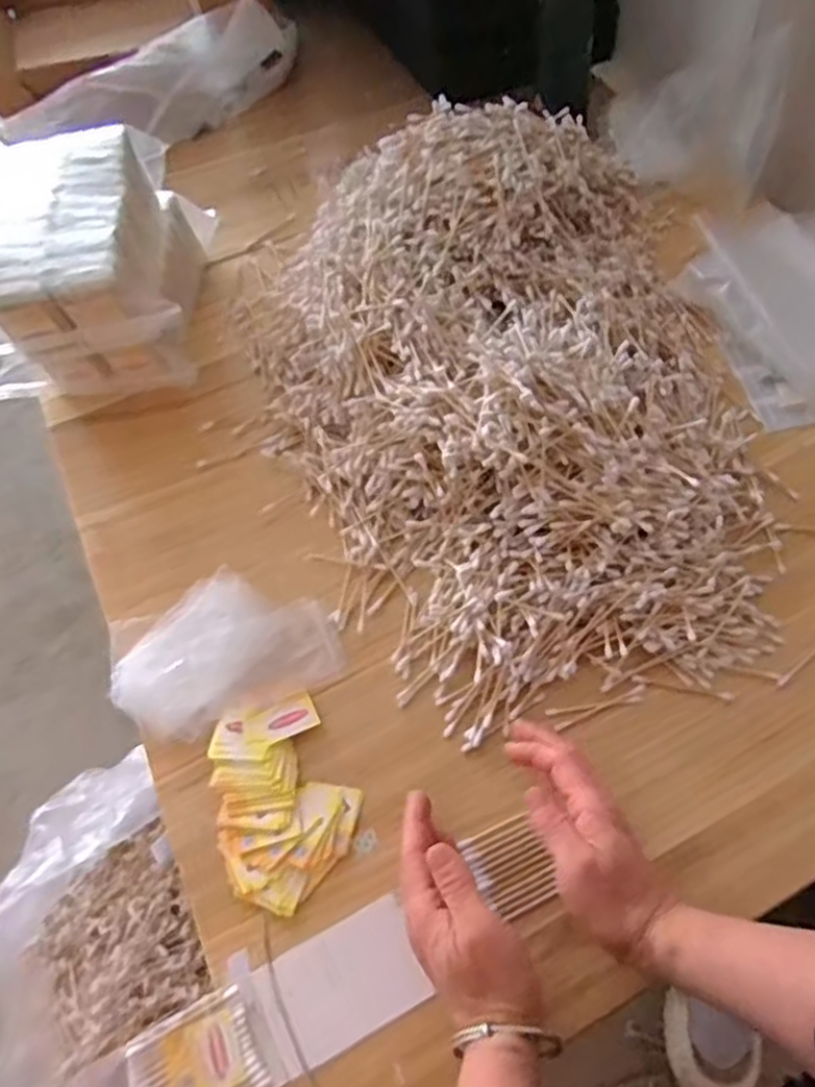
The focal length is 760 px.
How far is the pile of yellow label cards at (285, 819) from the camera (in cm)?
49.4
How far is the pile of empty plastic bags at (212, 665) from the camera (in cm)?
54.7
